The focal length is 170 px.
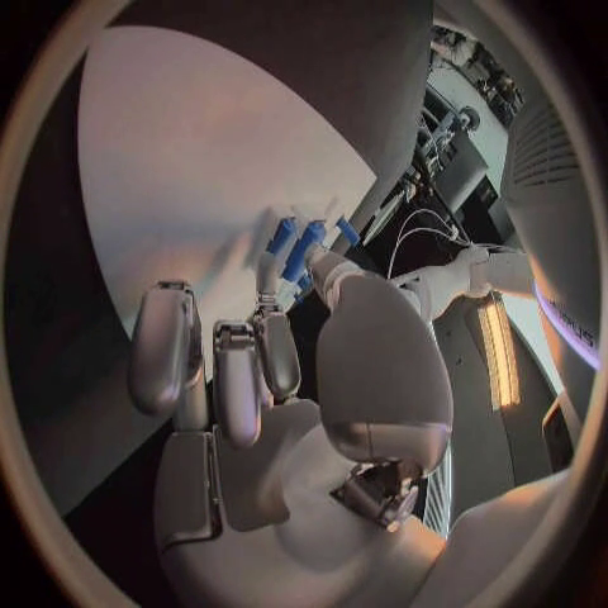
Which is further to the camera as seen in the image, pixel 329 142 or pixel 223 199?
pixel 329 142

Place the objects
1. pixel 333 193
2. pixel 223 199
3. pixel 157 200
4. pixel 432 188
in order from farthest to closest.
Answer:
pixel 432 188 → pixel 333 193 → pixel 223 199 → pixel 157 200

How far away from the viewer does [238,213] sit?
0.101 meters

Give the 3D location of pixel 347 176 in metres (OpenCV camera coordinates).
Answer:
(0.059, -0.128, 0.186)

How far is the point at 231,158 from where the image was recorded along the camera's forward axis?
0.070 metres

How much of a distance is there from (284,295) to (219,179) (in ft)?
0.885

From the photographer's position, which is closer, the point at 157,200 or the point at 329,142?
the point at 157,200

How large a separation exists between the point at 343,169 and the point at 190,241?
0.546 feet

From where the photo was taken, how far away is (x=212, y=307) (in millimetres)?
150

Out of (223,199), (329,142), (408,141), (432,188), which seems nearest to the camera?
(223,199)

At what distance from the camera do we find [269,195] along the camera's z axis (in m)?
0.113

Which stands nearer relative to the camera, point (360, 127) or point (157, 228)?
point (157, 228)

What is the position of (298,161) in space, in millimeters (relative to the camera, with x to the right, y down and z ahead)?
(-1, -84, 109)

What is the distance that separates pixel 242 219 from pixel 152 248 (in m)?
0.060

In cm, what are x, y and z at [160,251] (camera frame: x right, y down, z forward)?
(-7.2, -2.2, 6.9)

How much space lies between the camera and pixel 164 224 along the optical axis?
0.206ft

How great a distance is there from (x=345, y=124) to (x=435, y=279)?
0.372 meters

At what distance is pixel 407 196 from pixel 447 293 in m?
1.323

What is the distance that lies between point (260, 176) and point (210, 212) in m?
0.035

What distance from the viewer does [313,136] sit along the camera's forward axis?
0.099 metres

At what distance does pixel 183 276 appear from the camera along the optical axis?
9.4cm

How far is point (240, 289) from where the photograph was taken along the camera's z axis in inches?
6.87

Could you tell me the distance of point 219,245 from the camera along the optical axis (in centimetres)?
10.6
